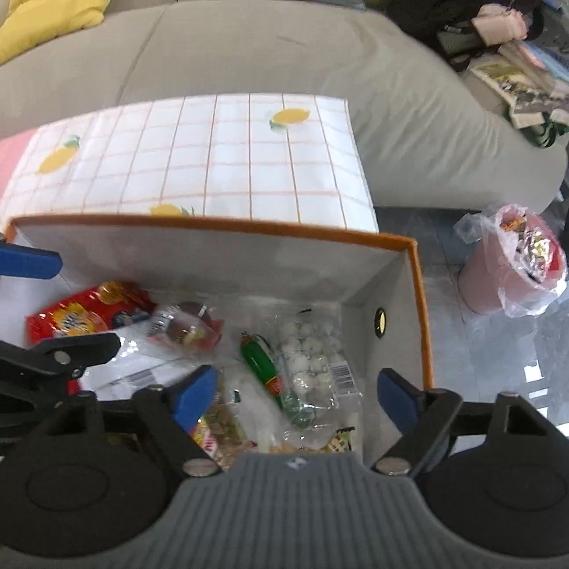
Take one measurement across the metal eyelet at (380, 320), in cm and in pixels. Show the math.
Real span ≈ 2.4 cm
Edges: (380, 307), (380, 338)
Span in the image = 338 - 307 = 31 px
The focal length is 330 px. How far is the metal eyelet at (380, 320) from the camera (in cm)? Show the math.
Depth = focal length × real span / span in the image = 330 × 2.4 / 31 = 25.5 cm
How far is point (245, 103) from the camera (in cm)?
40.9
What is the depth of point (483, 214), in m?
0.67
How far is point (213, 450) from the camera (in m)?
0.18
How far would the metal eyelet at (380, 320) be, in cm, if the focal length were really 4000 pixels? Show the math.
Depth = focal length × real span / span in the image = 4000 × 2.4 / 31 = 309.7 cm
